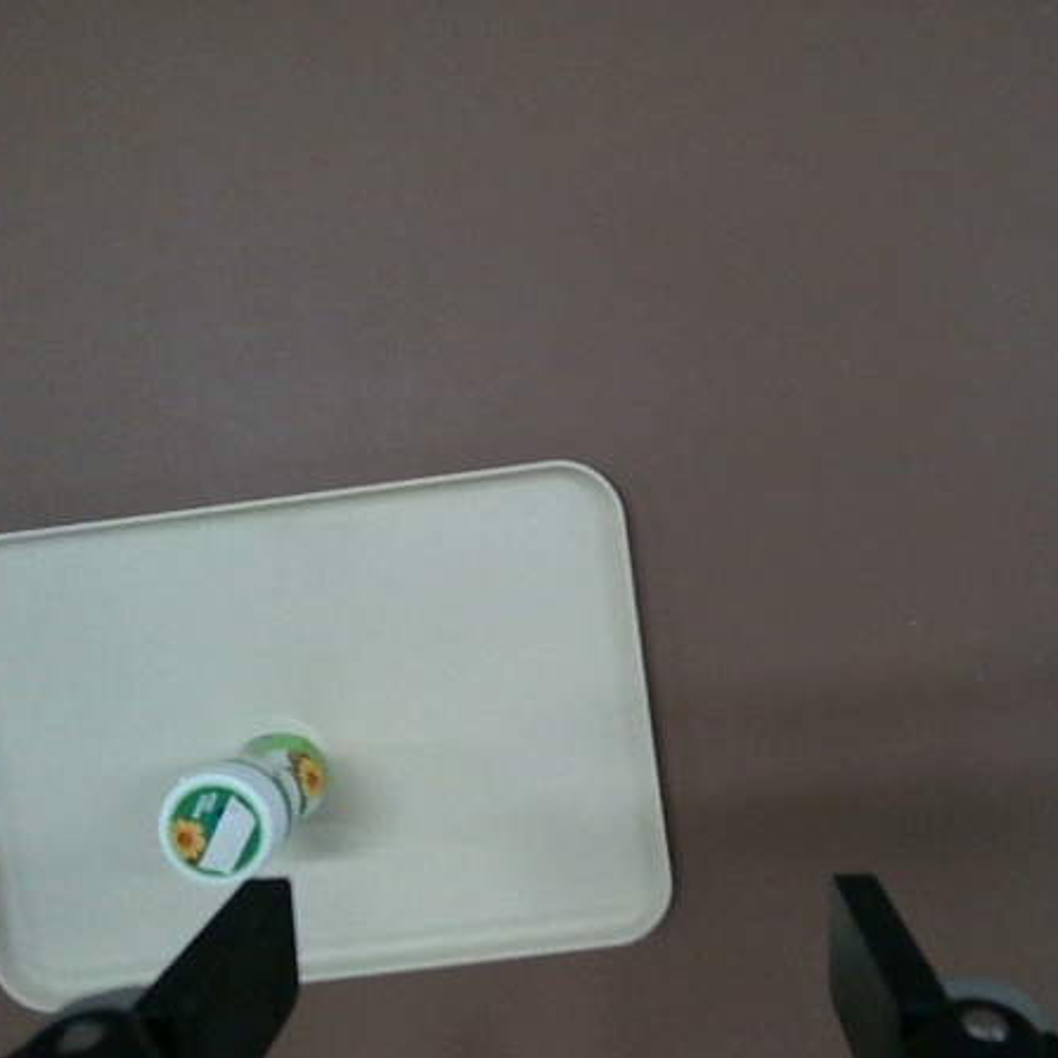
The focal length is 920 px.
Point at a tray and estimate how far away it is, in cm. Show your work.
Position in the image: (446, 618)
Edge pixels: (267, 502), (330, 978)
Size in the image = √((330 - 267)² + (978 - 502)²) = 480 px
Real size ≈ 27.2 cm
Distance from the camera = focal length × real size / size in the image = 920 × 27.2 / 480 = 52.1 cm
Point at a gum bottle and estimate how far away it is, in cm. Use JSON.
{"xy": [228, 815], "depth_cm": 40.7}
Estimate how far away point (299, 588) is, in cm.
50.1
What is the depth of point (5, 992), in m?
0.517
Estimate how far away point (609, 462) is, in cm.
49.7
